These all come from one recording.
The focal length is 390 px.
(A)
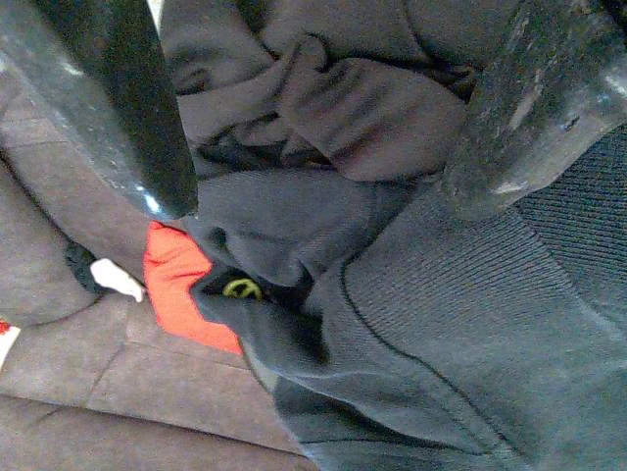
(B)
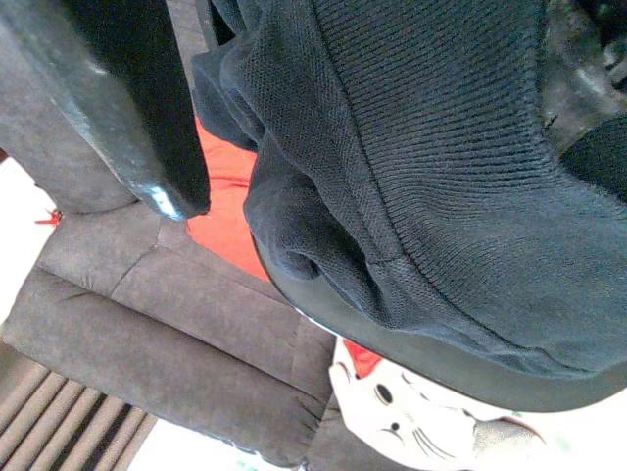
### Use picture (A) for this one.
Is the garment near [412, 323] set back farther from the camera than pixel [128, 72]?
Yes

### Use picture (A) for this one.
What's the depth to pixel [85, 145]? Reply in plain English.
Maybe 64 millimeters.

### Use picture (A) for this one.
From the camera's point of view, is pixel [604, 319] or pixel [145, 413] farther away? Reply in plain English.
Looks like pixel [145, 413].

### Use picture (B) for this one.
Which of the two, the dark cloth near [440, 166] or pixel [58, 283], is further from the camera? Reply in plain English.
Pixel [58, 283] is further away.

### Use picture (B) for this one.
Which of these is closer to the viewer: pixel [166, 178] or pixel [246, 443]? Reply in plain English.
pixel [166, 178]

